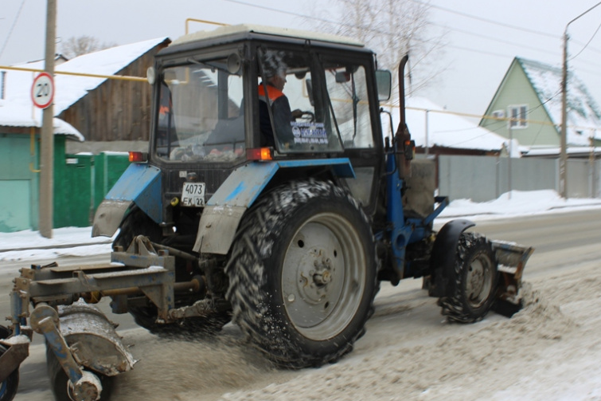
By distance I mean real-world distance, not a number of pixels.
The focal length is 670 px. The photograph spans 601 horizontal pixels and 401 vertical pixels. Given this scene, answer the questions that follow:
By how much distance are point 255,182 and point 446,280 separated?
2193mm

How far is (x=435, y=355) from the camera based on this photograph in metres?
4.96

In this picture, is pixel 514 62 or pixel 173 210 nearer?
pixel 173 210

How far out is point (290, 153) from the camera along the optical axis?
4.81 m

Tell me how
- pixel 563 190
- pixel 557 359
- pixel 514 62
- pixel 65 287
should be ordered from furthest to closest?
pixel 514 62 → pixel 563 190 → pixel 557 359 → pixel 65 287

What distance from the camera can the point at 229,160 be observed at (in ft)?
15.9

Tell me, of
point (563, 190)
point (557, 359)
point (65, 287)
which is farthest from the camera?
point (563, 190)

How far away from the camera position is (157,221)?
526cm

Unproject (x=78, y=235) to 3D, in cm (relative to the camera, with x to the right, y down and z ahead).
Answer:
(-459, 72, 1364)

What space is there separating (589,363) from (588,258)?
618 cm

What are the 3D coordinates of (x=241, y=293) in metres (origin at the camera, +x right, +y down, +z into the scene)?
(-0.38, 0.60, 4.31)

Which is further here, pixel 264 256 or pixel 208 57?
pixel 208 57

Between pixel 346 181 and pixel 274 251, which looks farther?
pixel 346 181

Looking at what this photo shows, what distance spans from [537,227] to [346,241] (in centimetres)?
1279

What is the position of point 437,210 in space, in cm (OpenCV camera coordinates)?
(123, 9, 606)

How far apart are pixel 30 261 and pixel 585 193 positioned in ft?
94.0

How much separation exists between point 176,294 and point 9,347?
149 centimetres

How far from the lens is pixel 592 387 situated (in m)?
4.18

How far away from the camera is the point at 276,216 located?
4.36m

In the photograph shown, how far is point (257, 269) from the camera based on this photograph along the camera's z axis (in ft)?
14.0

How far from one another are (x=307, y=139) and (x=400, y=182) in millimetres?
1147

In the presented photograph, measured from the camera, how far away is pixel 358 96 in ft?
17.9

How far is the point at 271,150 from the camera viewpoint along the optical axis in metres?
4.68
